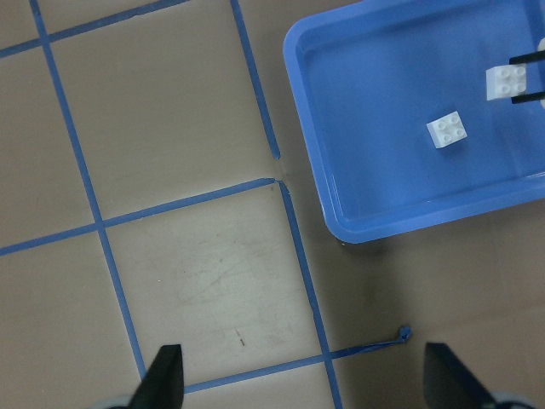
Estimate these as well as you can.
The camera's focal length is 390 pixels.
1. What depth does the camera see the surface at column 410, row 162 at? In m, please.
0.488
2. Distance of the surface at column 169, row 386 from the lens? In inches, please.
5.0
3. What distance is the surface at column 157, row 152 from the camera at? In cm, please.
50.2
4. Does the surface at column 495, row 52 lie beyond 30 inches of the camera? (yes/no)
No
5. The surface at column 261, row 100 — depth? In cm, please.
49.2
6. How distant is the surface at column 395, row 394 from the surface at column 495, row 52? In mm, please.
446
